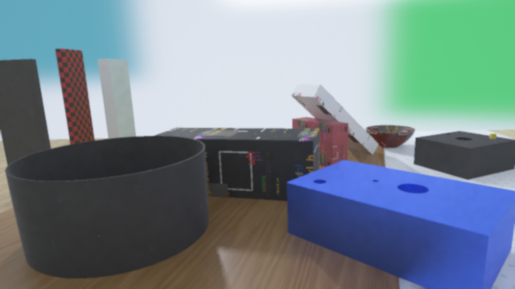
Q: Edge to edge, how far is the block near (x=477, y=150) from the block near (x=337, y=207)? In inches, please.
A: about 6.8 inches
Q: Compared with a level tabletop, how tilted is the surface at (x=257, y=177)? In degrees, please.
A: about 90 deg
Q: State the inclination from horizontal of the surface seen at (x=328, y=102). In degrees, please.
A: about 90 deg
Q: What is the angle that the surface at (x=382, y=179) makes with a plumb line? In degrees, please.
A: about 90 deg
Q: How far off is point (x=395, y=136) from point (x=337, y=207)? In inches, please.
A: about 14.6 inches
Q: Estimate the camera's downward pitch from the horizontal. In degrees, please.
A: about 12 deg
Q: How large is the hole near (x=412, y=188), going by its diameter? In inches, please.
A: about 0.9 inches
